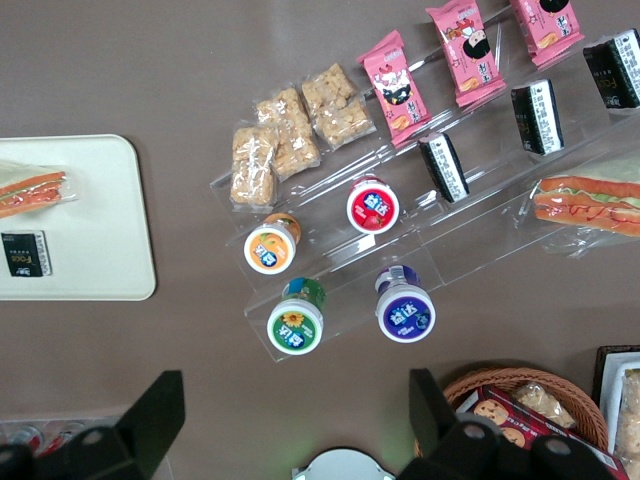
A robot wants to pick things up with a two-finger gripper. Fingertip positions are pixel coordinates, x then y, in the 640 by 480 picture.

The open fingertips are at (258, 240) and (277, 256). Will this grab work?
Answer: No

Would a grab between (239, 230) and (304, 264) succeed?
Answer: Yes

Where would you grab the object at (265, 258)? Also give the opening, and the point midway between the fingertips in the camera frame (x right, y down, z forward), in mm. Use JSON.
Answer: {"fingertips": [[247, 224], [300, 262]], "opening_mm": 75, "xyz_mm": [-58, 4, 449]}

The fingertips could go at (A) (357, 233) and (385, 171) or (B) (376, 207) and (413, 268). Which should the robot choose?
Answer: A

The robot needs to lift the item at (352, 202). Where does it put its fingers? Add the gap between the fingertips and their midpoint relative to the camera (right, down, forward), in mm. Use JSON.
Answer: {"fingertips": [[339, 213], [404, 196]], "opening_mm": 75, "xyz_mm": [53, -40, 431]}

